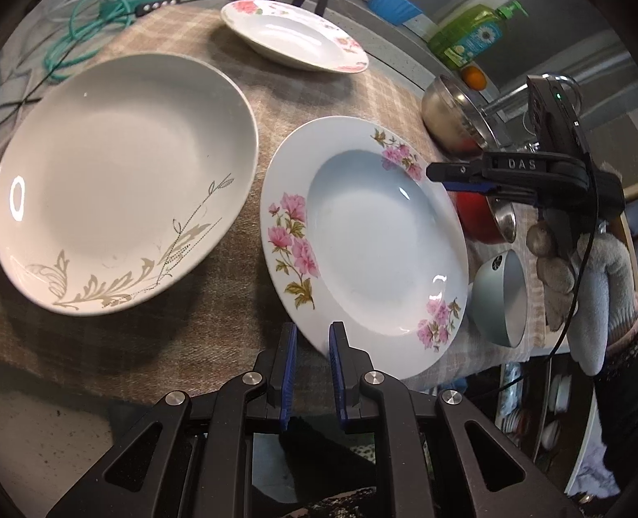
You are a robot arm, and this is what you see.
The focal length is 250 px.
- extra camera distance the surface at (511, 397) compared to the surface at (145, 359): 620 millimeters
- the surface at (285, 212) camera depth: 137 millimeters
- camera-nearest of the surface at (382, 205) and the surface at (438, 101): The surface at (382, 205)
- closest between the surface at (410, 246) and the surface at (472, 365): The surface at (410, 246)
